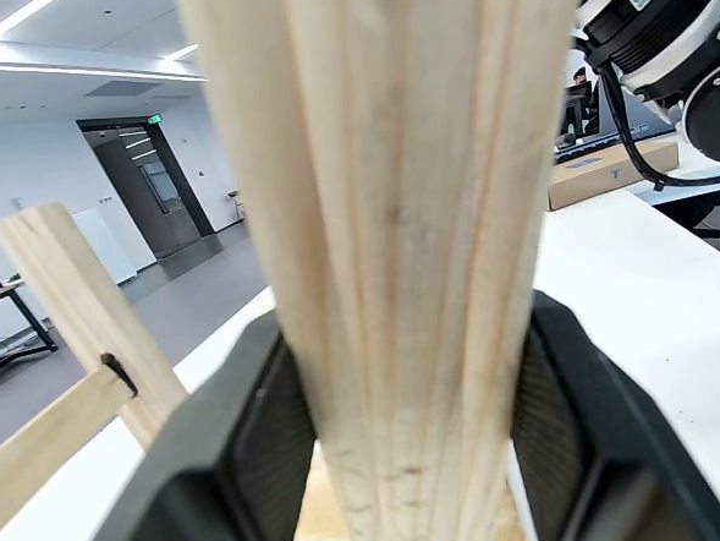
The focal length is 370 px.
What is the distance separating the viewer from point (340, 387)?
2.83 inches

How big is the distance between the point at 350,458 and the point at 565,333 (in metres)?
0.053

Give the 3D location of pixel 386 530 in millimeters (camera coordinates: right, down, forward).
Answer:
(7, 66, 92)

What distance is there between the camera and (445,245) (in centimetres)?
5.7

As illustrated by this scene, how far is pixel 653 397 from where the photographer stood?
0.054m

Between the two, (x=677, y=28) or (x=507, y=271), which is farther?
(x=677, y=28)

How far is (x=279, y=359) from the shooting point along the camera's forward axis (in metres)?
0.068

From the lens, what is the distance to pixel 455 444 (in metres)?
0.075

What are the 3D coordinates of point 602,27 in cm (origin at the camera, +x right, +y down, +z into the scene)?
(13.0, -13.1, 19.3)

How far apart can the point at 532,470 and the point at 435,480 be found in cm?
2.3

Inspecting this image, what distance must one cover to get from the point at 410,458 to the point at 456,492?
16 millimetres

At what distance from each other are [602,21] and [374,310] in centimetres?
22.8

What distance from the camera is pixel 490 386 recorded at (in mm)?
68

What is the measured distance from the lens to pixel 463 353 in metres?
0.064

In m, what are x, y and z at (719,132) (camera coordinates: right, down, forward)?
(0.205, -0.079, 0.195)

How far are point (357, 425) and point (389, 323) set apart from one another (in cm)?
2.7

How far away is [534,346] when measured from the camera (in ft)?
0.206

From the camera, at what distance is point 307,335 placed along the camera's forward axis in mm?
68

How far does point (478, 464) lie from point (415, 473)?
0.046 feet

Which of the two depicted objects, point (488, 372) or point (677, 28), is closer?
point (488, 372)
